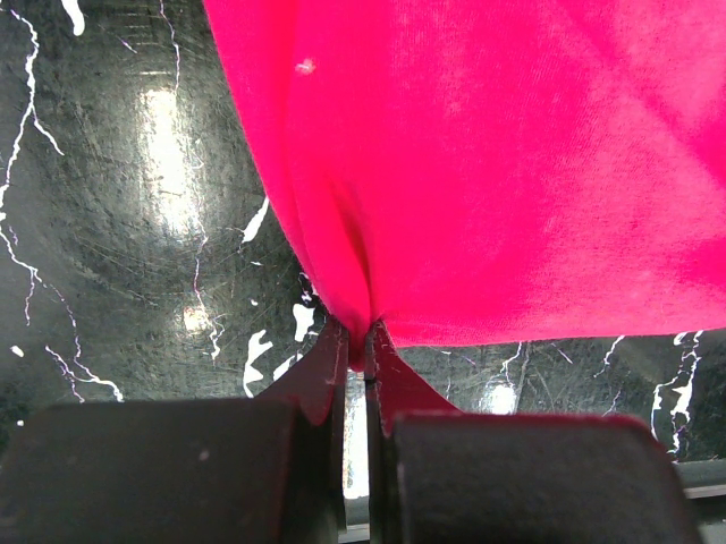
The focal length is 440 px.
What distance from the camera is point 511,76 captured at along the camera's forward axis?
0.385 ft

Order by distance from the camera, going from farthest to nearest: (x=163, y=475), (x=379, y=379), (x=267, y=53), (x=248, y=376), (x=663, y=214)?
(x=248, y=376)
(x=663, y=214)
(x=267, y=53)
(x=379, y=379)
(x=163, y=475)

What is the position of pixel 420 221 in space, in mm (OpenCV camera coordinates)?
(16, -16, 128)

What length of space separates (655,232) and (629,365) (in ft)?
0.223

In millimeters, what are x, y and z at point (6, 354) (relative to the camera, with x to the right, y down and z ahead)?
(-117, 26, 143)

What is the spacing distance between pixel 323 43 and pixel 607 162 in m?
0.088

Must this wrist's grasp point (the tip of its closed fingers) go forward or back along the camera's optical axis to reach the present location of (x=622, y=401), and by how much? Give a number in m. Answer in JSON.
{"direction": "forward", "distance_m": 0.039}

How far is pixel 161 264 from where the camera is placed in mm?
139

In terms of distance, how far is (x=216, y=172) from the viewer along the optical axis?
13.0 cm

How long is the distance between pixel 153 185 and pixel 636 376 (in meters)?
0.197

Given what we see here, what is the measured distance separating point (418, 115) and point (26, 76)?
0.338 ft

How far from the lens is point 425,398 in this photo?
0.083 meters

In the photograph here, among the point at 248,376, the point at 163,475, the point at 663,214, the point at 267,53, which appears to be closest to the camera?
the point at 163,475

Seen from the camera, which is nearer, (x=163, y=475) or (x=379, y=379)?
(x=163, y=475)

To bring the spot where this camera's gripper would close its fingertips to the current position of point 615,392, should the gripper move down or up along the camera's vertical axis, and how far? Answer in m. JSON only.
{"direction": "down", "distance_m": 0.030}

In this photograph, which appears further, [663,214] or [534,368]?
[534,368]

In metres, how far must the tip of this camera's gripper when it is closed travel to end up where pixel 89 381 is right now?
0.095

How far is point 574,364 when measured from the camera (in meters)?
0.176

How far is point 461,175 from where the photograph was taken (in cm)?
12.6

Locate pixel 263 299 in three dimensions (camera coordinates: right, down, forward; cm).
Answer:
(-3.4, 0.8, 14.8)

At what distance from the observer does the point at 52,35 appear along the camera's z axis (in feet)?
0.366

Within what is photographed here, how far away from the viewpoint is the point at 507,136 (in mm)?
124

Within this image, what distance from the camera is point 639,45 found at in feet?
0.394

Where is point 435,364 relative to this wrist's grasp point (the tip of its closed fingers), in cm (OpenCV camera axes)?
(2.8, 1.4, 1.7)

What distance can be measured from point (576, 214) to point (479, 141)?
3.9 centimetres

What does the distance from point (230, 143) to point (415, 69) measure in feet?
0.183
